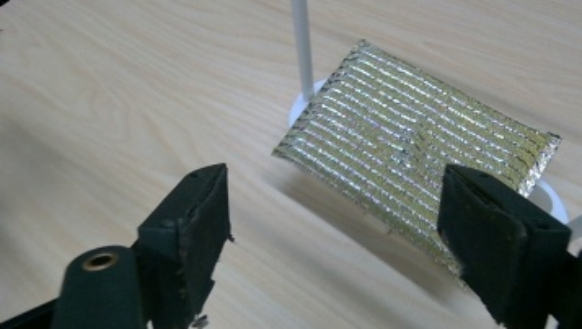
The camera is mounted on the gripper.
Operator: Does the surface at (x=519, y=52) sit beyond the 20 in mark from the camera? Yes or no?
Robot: No
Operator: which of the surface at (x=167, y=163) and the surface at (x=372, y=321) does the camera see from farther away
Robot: surface at (x=167, y=163)
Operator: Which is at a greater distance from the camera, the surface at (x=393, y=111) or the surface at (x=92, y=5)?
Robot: surface at (x=92, y=5)
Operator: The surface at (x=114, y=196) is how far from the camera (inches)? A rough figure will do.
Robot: 10
